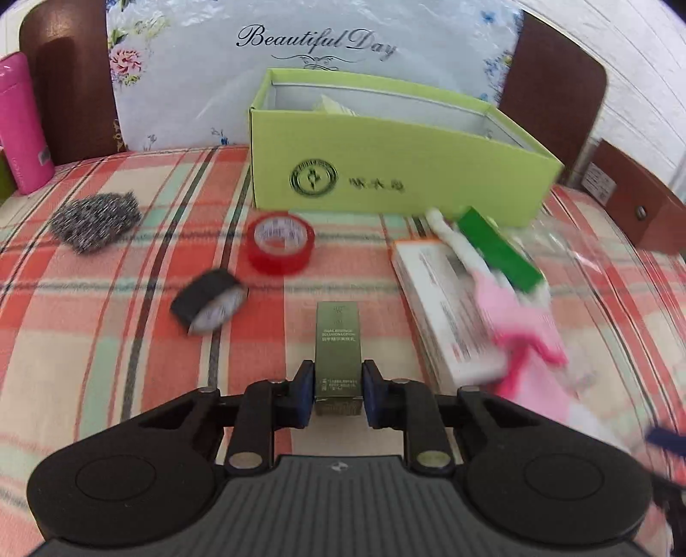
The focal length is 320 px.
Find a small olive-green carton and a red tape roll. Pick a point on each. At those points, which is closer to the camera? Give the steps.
Small olive-green carton: pixel (338, 343), depth ~ 14.7 cm
Red tape roll: pixel (281, 242), depth ~ 20.7 cm
Comparison: 14.7 < 20.7
Answer: small olive-green carton
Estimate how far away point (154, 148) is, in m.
0.328
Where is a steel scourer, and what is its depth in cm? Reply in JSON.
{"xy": [95, 219], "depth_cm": 17.8}
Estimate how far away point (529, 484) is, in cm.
4.4
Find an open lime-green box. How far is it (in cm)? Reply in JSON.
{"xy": [386, 172], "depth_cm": 23.4}
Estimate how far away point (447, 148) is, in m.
0.218
